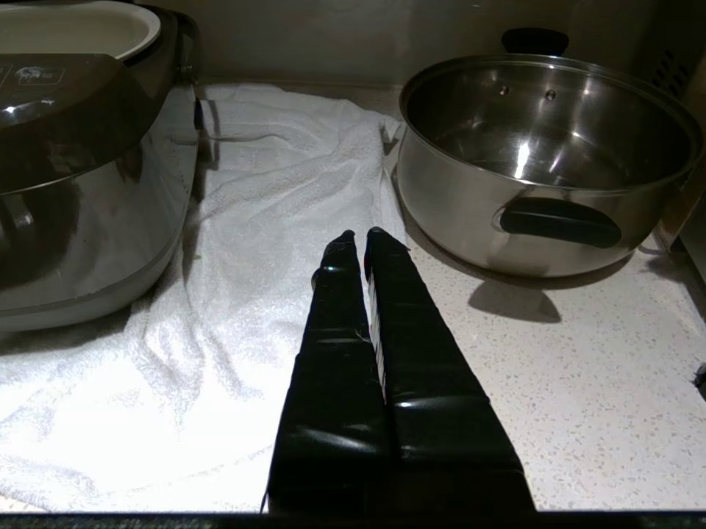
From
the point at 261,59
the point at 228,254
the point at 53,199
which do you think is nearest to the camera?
the point at 53,199

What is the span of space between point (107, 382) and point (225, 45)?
0.459m

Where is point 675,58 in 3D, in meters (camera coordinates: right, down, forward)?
(0.274, -0.176, 0.413)

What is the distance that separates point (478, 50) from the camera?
1.865ft

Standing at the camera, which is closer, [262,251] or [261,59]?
[262,251]

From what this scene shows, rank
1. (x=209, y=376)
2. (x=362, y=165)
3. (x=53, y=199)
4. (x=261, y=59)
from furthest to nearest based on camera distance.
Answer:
(x=261, y=59) > (x=362, y=165) > (x=209, y=376) > (x=53, y=199)

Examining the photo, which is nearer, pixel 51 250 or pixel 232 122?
pixel 51 250

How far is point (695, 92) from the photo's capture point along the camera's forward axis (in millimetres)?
375

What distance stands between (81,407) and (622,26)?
0.620m

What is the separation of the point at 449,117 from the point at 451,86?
2.8 centimetres

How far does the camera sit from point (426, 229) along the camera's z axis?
0.377 metres

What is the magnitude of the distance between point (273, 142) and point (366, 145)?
98 millimetres

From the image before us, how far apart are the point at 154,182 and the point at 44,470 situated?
17.9 cm

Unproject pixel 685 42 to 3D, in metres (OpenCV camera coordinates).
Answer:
(0.274, -0.184, 0.401)

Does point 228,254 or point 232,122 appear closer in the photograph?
point 228,254

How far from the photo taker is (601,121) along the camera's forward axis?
1.417 ft

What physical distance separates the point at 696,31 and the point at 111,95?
1.437ft

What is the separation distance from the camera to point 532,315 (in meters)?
0.345

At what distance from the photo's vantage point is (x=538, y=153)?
0.457m

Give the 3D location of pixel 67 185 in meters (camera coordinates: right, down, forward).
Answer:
(-0.151, -0.042, 0.243)

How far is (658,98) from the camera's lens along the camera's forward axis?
1.280ft

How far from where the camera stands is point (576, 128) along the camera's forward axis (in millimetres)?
448

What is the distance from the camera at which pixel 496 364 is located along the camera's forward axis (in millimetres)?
317
